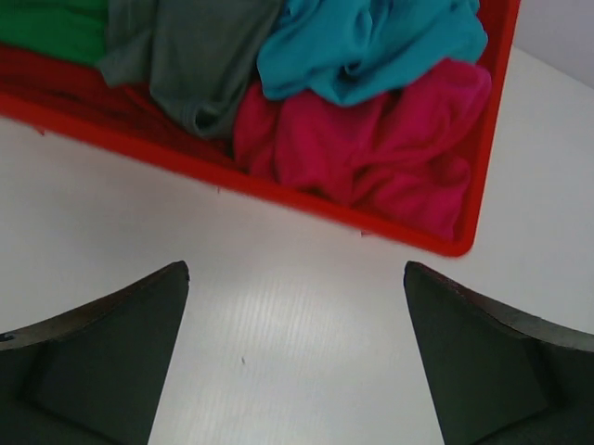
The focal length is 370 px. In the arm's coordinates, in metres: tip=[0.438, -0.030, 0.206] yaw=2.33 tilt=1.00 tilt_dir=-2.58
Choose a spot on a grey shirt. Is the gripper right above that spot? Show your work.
Grey shirt: pixel (195, 48)
Where the gripper would land: (230, 263)
Gap right in the picture ~ -0.038 m
Gap up in the picture ~ 0.149 m
Picture right, in the arm's axes = (cos(yaw), sin(yaw)) = (cos(2.33), sin(2.33)) = (-0.688, 0.725)
Picture up, in the arm's axes = (-sin(yaw), cos(yaw)) = (-0.725, -0.688)
Move = gap right * picture right + gap up * picture up = -0.038 * (-0.688, 0.725) + 0.149 * (-0.725, -0.688) = (-0.082, -0.130) m
New position = tip + move = (0.438, -0.030) + (-0.082, -0.130) = (0.356, -0.160) m
Length of the move = sqrt((-0.082)**2 + (-0.130)**2) = 0.154 m
Lined up (within 0.02 m)? 0.154 >= 0.02, so no
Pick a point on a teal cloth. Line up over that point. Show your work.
Teal cloth: pixel (347, 50)
Where the gripper would land: (230, 263)
Gap right in the picture ~ 0.061 m
Gap up in the picture ~ 0.145 m
Picture right, in the arm's axes = (cos(yaw), sin(yaw)) = (cos(2.33), sin(2.33)) = (-0.688, 0.725)
Picture up, in the arm's axes = (-sin(yaw), cos(yaw)) = (-0.725, -0.688)
Move = gap right * picture right + gap up * picture up = 0.061 * (-0.688, 0.725) + 0.145 * (-0.725, -0.688) = (-0.147, -0.056) m
New position = tip + move = (0.438, -0.030) + (-0.147, -0.056) = (0.291, -0.086) m
Length of the move = sqrt((-0.147)**2 + (-0.056)**2) = 0.157 m
Lined up already (within 0.02 m)? 0.157 >= 0.02, so no
